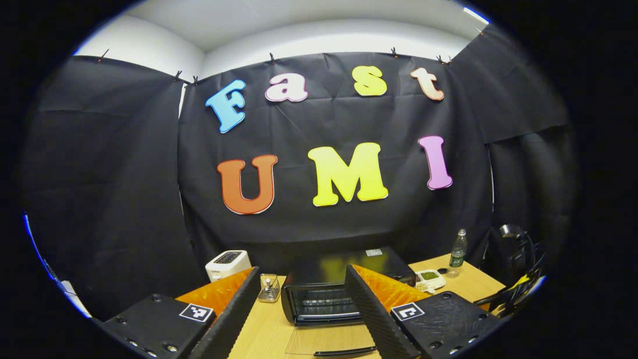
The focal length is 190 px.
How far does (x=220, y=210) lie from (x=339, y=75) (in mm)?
1018

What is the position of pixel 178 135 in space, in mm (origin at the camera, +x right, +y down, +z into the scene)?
(-803, -304, 819)

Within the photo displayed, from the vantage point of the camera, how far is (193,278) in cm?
70.1

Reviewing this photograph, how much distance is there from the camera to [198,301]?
67 mm

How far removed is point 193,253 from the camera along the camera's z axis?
29.55 inches

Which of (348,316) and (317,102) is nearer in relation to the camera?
(348,316)

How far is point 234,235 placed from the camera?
78.4 cm

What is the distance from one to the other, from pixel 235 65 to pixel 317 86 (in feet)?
2.52

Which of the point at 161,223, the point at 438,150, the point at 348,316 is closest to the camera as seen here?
the point at 348,316

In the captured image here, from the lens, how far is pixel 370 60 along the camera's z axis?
88.6cm

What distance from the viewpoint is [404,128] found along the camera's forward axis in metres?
0.83

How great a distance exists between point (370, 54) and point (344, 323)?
4.839ft

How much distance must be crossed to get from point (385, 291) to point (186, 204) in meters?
1.04

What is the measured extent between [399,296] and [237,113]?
1.06 metres

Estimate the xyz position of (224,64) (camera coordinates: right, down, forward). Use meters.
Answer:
(-0.738, -1.086, 1.090)

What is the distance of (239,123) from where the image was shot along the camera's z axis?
0.88m

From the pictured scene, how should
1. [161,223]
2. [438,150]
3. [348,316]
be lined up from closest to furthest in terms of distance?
[348,316] < [161,223] < [438,150]

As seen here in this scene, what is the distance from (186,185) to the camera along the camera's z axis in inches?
31.67

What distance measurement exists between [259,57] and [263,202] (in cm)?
115.1

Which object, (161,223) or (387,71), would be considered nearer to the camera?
(161,223)

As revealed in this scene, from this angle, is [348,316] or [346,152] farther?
[346,152]

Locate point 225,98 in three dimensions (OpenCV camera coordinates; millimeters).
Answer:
(-530, -549, 892)

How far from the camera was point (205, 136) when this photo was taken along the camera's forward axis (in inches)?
34.40
